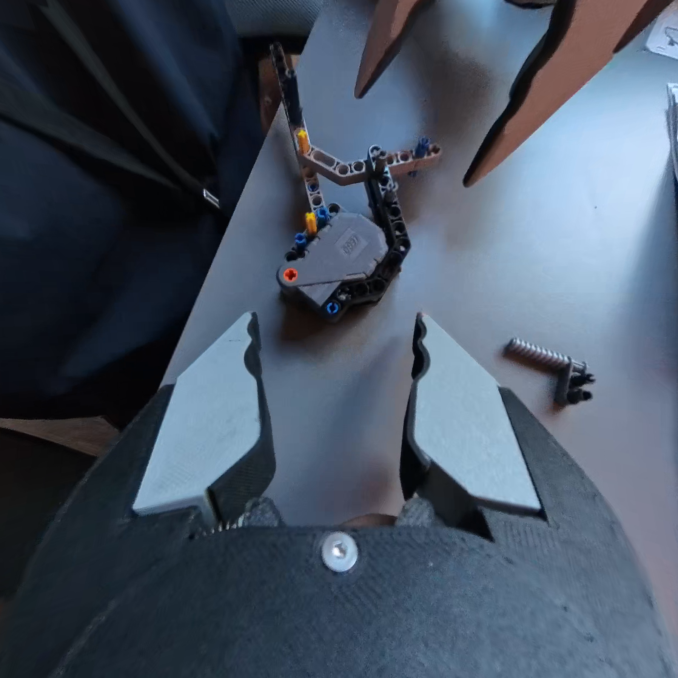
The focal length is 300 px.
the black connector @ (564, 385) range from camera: 14.2 cm
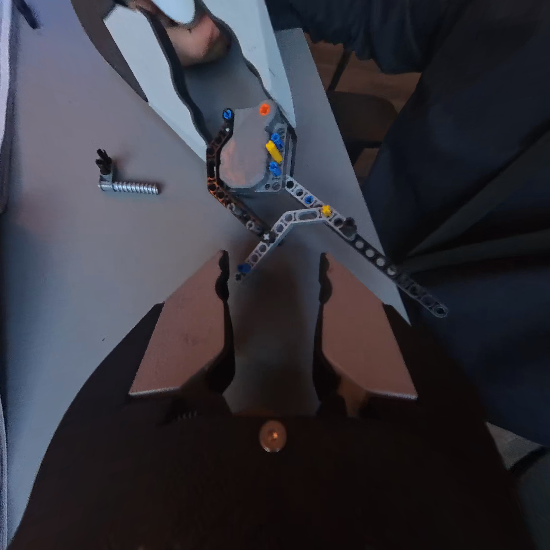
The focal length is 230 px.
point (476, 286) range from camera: 17.6 cm
